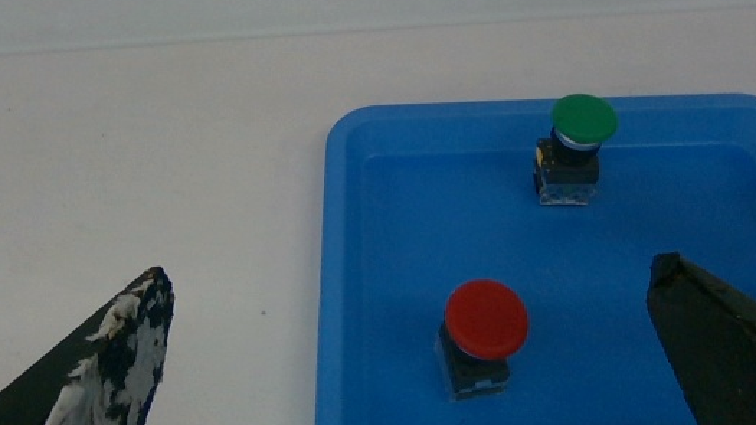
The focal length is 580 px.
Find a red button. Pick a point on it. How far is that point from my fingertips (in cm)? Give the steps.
Where the fingertips would meet: at (412, 288), depth ≈ 10.0 cm
Red button: at (487, 323), depth ≈ 26.3 cm
Ahead = object depth − fingertip depth = 26.3 − 10.0 = 16.3 cm
Right of the fingertips ≈ 4.8 cm
Down from the fingertips ≈ 5.3 cm
Distance = √(ahead² + right² + down²) = √(16.3² + 4.8² + 5.3²) = 17.8 cm
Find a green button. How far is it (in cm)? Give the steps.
Location: (583, 117)
Opposite edges: (552, 118), (617, 118)
Size in pixels = 617 − 552 = 65 px
Physical size ≈ 3.8 cm
Distance = focal length × physical size / size in pixels = 580 × 3.8 / 65 = 33.9 cm
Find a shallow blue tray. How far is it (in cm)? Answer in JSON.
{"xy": [432, 208], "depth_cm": 39.3}
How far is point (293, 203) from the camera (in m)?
0.403
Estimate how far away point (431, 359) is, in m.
0.327
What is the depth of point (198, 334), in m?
0.345
